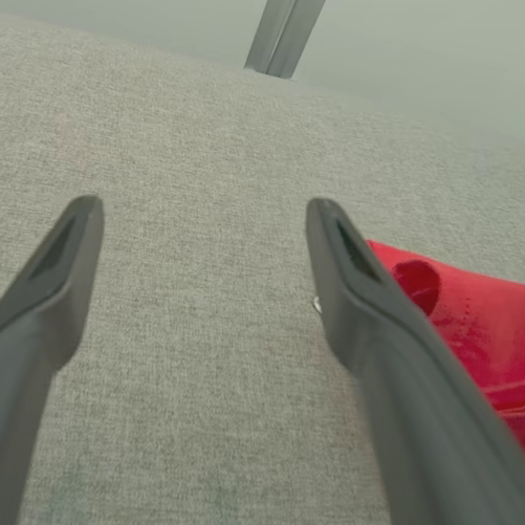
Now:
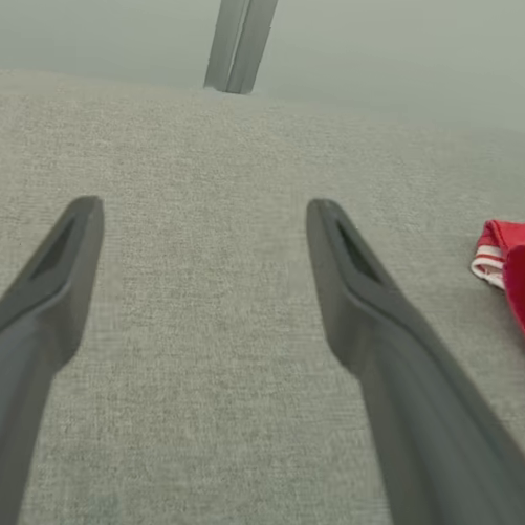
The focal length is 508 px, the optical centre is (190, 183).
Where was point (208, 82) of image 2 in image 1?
[249, 63]
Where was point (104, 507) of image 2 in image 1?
[162, 445]
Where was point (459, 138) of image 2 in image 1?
[500, 149]
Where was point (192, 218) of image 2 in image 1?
[245, 193]
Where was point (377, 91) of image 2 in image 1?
[415, 93]
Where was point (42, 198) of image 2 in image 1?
[105, 156]
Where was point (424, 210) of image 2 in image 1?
[465, 213]
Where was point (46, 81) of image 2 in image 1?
[106, 44]
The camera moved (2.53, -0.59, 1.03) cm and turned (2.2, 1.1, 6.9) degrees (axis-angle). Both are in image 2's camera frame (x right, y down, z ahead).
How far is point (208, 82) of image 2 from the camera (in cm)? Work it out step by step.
Same point in image 1: (249, 63)
Lens distortion: small
Without the rotation = (249, 63) rotated by (-2.2, -1.1, -6.9) degrees = (225, 78)
Shift in x = 225 - 208 = 17 px
Pixels from centre = 225 - 190 = 35 px
Depth = (focal length × move right - pixels from centre × move ahead) / shift = (508 × 2.53 - 35 × 1.03) / 17 = (1285.24 - 36.05) / 17 = 1249.19 / 17 = 73.5 cm
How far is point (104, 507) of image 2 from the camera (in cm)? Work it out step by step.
Same point in image 1: (162, 445)
Lens distortion: too large to triangulate
Estimated depth ≈ 15.6 cm
